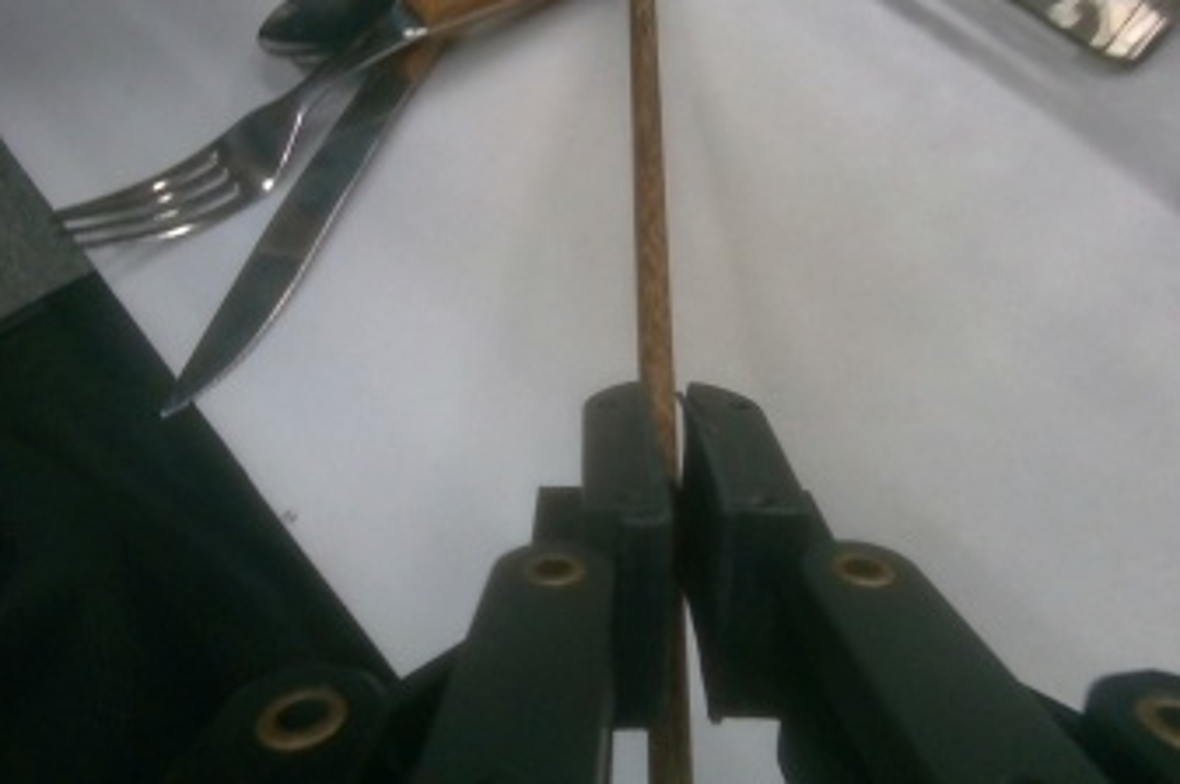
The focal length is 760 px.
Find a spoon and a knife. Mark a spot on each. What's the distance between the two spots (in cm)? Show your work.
Spoon: at (334, 26), depth ~ 20.9 cm
Knife: at (292, 239), depth ~ 19.3 cm
Offset in the image plane ~ 6.3 cm
Depth offset = 20.9 - 19.3 = 1.6 cm
Total distance = sqrt(offset in the image plane**2 + depth offset**2) = sqrt(6.3**2 + 1.6**2) = 6.5 cm
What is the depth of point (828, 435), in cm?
17.3
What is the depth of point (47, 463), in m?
0.24
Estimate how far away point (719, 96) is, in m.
0.21
